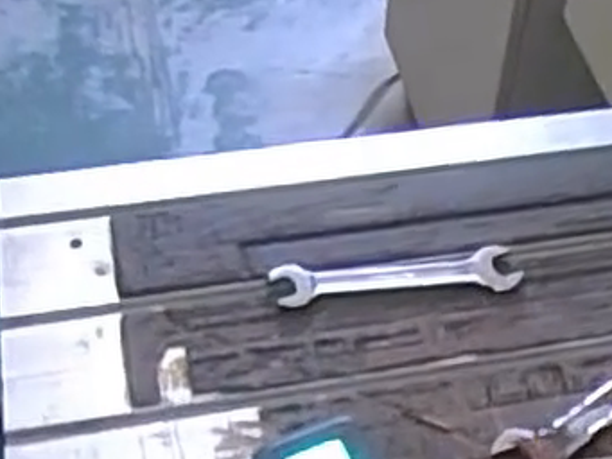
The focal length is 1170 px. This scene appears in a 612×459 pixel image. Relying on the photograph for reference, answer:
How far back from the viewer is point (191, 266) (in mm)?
920

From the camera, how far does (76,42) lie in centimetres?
227.9

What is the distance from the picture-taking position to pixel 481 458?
80.3cm

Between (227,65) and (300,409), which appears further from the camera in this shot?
(227,65)

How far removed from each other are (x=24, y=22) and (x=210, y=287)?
1.567m

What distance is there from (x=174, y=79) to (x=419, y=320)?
1364 mm

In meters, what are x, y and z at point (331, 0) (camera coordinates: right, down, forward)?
(0.050, -0.453, 2.320)

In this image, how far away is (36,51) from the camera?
227.2 centimetres

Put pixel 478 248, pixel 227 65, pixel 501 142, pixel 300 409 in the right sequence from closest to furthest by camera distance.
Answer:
pixel 300 409 < pixel 478 248 < pixel 501 142 < pixel 227 65

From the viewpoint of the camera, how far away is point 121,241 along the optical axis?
0.928 metres

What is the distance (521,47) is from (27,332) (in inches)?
35.43

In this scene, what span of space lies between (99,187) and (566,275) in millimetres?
393

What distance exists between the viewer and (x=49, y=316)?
88.8 centimetres

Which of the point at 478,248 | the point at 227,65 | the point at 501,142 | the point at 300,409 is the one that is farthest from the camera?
the point at 227,65

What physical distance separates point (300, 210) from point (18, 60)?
143.5 cm

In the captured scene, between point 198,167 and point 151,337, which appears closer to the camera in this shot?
point 151,337

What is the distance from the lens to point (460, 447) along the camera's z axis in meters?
0.811

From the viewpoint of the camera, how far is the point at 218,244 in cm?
92.9

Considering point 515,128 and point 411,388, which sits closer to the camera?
point 411,388

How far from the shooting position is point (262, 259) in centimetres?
91.6

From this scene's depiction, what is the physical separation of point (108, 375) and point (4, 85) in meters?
1.449

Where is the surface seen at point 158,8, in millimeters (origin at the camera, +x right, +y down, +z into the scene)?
(-291, -440, 2342)

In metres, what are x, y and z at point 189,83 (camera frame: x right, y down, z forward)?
(-0.215, -0.270, 2.173)
